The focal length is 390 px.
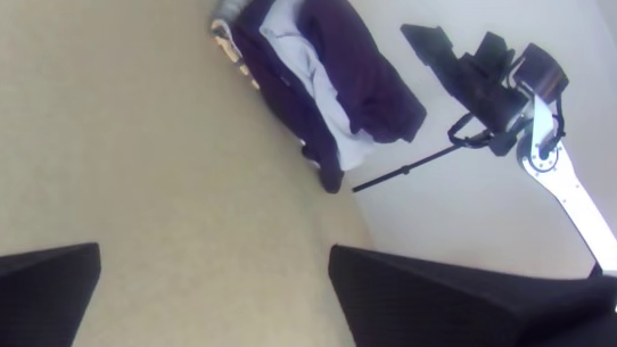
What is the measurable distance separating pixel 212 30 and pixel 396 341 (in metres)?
0.514

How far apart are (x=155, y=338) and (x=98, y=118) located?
186 millimetres

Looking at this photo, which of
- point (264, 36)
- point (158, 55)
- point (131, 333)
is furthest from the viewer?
point (264, 36)

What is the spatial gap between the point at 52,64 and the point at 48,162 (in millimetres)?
91

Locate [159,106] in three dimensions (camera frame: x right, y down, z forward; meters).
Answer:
(-0.146, -0.067, 0.366)

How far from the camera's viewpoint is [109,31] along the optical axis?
13.21 inches

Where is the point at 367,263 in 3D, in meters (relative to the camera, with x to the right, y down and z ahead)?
(0.015, 0.022, 0.096)

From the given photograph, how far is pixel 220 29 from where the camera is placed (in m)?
0.513

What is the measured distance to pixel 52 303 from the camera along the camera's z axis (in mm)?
70

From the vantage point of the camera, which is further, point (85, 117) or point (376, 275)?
point (85, 117)

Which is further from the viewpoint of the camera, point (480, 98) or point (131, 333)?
point (480, 98)

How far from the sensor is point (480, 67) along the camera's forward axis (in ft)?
1.468

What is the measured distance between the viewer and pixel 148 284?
0.276m

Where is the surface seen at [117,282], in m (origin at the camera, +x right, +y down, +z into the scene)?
(-0.134, 0.082, 0.252)

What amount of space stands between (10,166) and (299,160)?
0.441 meters

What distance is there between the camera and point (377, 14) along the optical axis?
1736 mm

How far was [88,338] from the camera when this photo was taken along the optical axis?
0.213 metres

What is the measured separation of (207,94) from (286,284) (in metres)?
0.244

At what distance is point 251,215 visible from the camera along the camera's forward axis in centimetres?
43.6

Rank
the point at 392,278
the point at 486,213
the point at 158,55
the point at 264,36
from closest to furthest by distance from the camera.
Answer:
1. the point at 392,278
2. the point at 158,55
3. the point at 264,36
4. the point at 486,213

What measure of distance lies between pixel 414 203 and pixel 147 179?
149.4 centimetres

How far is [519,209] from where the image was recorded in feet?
5.256

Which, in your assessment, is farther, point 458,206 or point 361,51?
point 458,206
